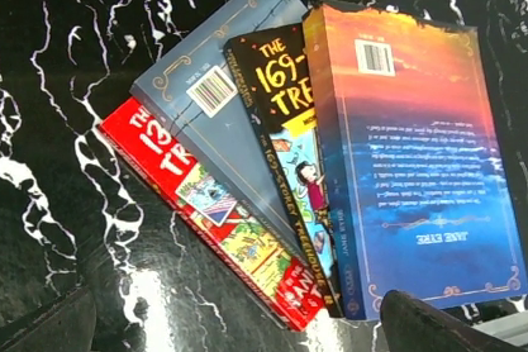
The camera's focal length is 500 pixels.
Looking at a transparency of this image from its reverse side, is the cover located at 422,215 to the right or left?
left
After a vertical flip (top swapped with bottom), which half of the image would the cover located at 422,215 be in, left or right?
right
